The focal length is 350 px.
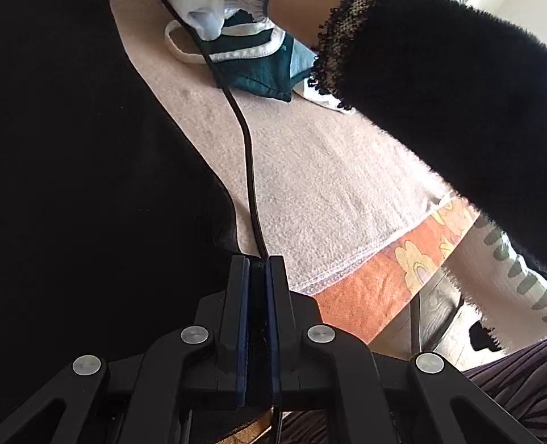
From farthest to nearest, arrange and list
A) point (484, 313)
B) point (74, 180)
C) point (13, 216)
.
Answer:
point (484, 313) → point (74, 180) → point (13, 216)

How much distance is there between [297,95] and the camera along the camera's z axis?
0.995 ft

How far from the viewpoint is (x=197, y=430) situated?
0.106m

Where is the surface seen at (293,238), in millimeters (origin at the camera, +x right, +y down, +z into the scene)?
(11, 9, 195)

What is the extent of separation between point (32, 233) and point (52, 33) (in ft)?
0.466

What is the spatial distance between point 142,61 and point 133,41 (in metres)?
0.024

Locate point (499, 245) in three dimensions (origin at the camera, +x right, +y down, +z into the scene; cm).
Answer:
(38.1, 5.3, 50.1)

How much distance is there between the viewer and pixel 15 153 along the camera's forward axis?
0.385ft

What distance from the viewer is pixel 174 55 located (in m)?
0.226

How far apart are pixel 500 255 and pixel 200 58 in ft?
1.783

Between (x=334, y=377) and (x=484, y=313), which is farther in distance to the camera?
(x=484, y=313)

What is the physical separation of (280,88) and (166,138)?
12.0cm

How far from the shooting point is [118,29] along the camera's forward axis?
0.204 m

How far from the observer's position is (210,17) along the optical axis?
0.183 metres

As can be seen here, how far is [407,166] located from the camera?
375 millimetres

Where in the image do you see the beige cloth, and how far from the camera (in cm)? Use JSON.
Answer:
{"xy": [320, 162], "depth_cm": 26.0}

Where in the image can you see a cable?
[247, 147]

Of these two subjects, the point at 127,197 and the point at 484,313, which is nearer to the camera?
the point at 127,197

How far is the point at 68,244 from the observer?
0.116 m
